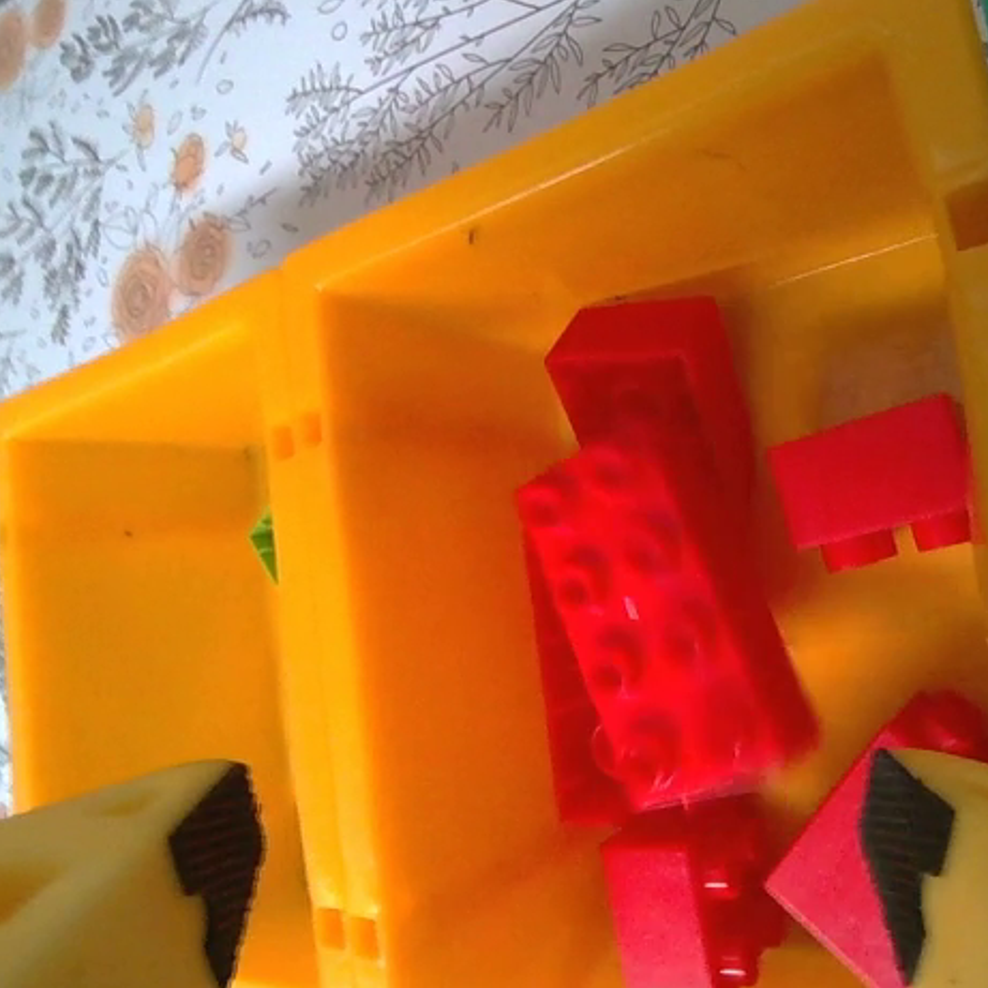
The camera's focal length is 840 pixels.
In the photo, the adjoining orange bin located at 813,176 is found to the right of the gripper.
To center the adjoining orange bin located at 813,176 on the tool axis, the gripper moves 41 mm to the right and 59 mm up.
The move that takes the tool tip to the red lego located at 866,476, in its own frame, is 54 mm to the right, 10 mm up and 62 mm forward.
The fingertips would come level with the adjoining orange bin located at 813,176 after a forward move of 71 mm.
